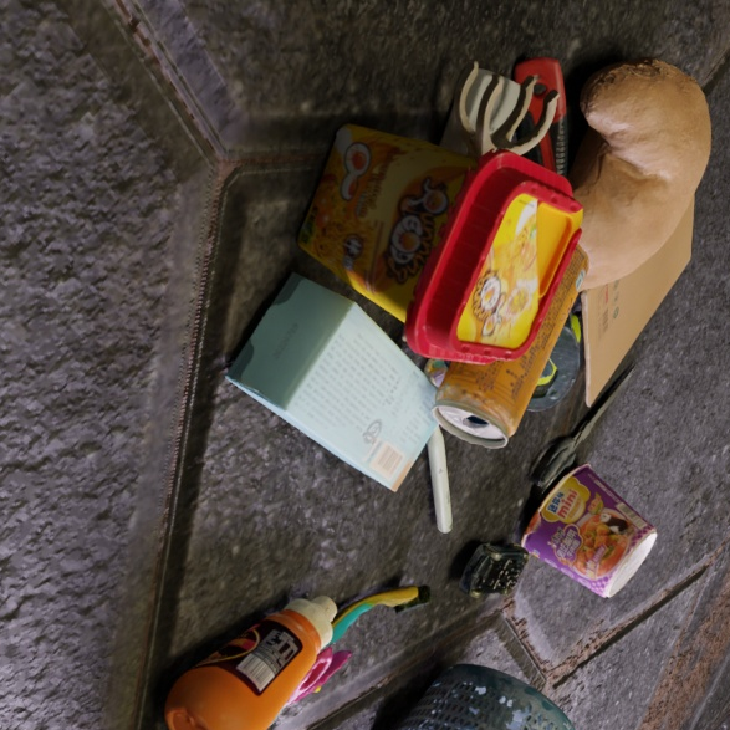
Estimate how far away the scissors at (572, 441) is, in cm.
112.2
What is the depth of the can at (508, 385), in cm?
76.4
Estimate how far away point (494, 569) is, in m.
1.049
